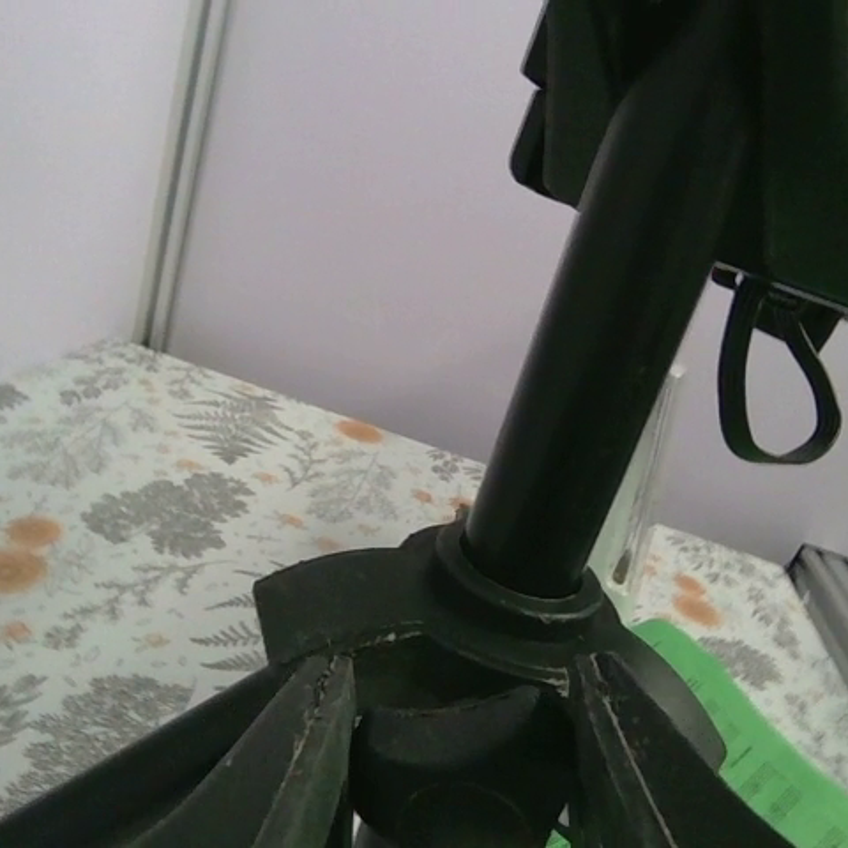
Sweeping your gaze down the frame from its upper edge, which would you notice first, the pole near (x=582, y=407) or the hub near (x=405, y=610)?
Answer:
The pole.
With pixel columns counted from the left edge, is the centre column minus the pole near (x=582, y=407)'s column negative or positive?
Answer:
Negative.
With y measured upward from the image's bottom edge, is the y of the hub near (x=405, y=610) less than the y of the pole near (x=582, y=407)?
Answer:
Yes.
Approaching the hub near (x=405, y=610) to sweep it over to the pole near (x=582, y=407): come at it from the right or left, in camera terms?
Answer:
Left.
